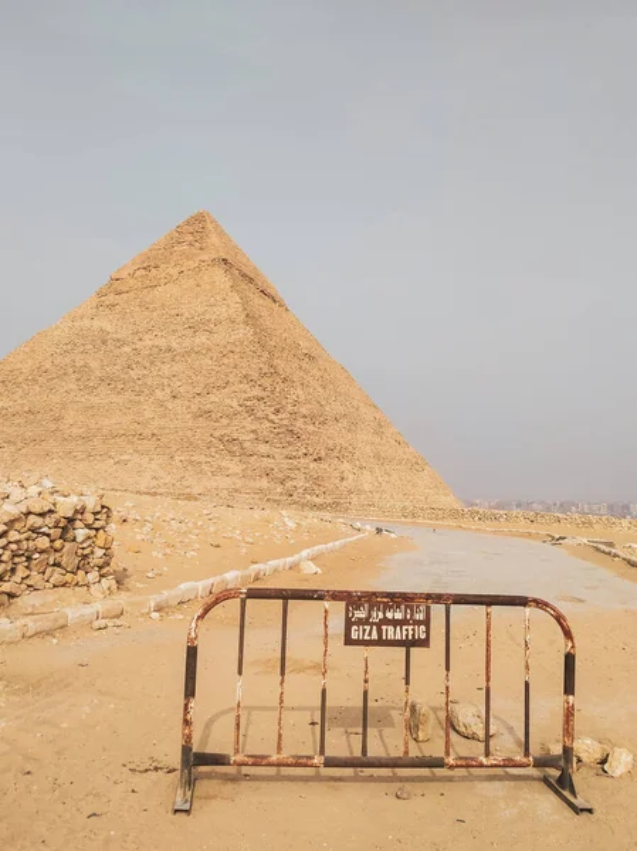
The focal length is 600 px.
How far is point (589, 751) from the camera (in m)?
3.539
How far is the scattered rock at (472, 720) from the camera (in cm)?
389.6
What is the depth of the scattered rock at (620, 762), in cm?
342.4
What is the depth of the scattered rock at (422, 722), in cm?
380.1
